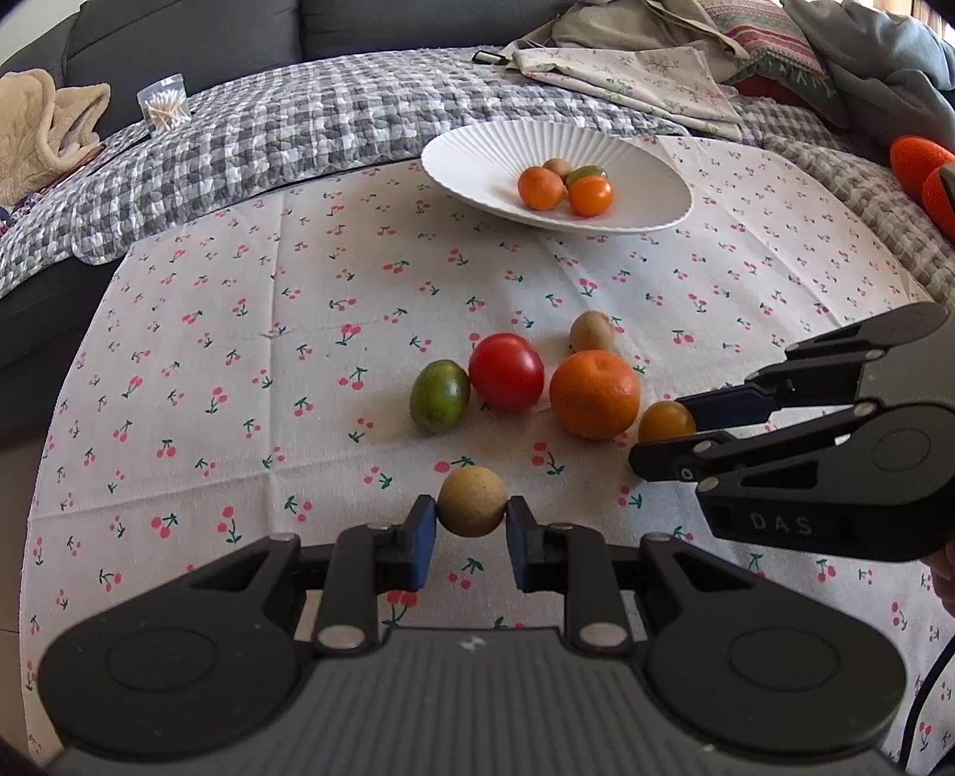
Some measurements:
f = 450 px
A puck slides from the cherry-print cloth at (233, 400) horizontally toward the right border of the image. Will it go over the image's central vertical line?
Yes
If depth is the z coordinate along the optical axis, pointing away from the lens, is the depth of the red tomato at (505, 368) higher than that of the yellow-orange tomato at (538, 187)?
No
